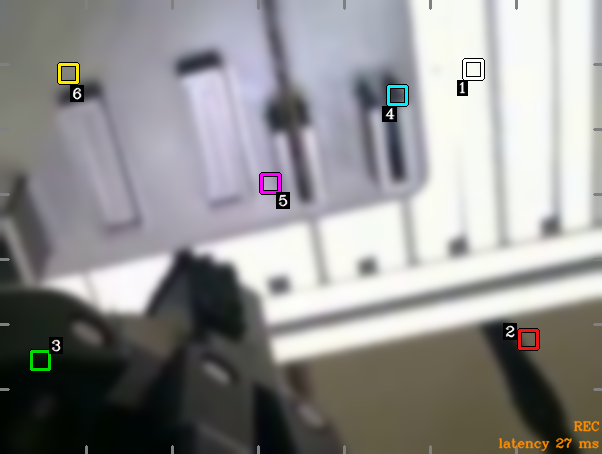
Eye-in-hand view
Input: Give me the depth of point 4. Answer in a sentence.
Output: That's 343mm.
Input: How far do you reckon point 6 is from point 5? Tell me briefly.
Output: About 90mm apart.
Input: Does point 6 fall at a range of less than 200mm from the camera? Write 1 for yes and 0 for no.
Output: 0
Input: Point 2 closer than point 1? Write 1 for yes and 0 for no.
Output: 0
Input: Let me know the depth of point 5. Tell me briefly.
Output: Approximately 357mm.
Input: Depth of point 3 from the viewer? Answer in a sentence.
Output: It's about 94mm away.
